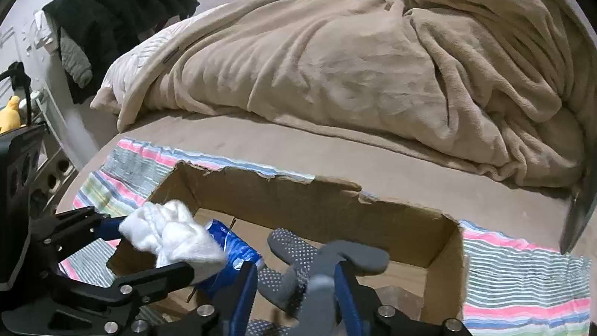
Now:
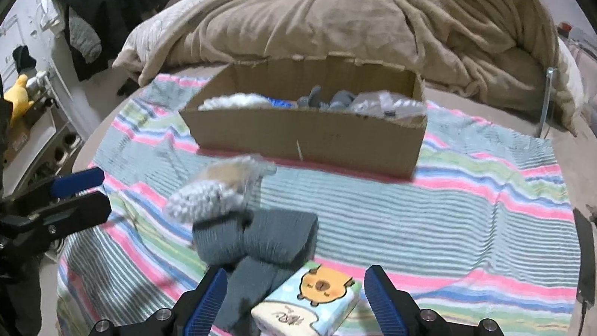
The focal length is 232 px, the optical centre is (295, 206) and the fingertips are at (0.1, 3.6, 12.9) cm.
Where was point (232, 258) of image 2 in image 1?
out of view
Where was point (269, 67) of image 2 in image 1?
[228, 178]
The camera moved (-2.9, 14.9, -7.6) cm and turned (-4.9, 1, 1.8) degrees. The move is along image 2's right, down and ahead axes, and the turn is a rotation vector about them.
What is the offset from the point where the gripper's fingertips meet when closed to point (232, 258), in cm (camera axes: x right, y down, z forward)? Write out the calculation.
Same point in image 1: out of view, so can't triangulate
Depth by eye ~ 16.7 cm
Right of the camera ~ -4.7 cm
Down from the camera ~ 3.9 cm
From the fingertips = (right, down, depth) - fingertips = (-4.7, 3.9, 16.7) - (0.1, 3.6, 12.9) = (-4.8, 0.3, 3.8) cm
Between the fingers? no
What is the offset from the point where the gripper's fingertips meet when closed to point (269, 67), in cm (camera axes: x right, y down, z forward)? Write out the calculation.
Same point in image 1: (228, 178)
Lens distortion: too large to triangulate
Depth by eye ~ 27.2 cm
Right of the camera ~ -3.5 cm
Down from the camera ~ -18.8 cm
From the fingertips = (right, down, depth) - fingertips = (-3.5, -18.8, 27.2) - (0.1, 3.6, 12.9) = (-3.6, -22.4, 14.3) cm
Between the fingers? no
